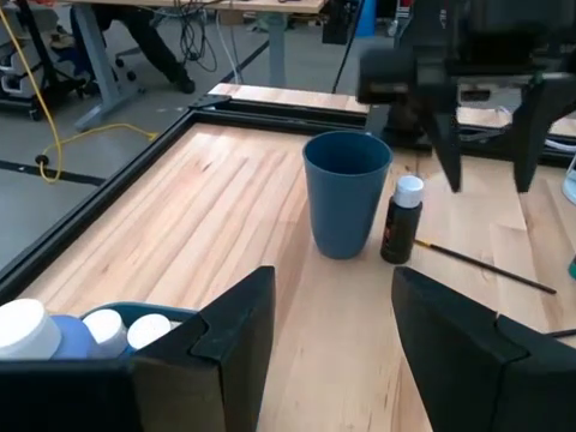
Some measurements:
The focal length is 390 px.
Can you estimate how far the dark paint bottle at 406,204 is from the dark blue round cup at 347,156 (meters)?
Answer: 0.083 m
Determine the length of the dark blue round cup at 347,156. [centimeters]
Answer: 13.5 cm
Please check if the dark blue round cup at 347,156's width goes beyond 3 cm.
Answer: yes
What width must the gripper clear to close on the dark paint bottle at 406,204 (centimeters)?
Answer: 3.2 cm
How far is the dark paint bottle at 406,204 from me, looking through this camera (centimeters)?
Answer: 38.0 cm
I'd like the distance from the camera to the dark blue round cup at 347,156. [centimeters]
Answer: 41.5 cm
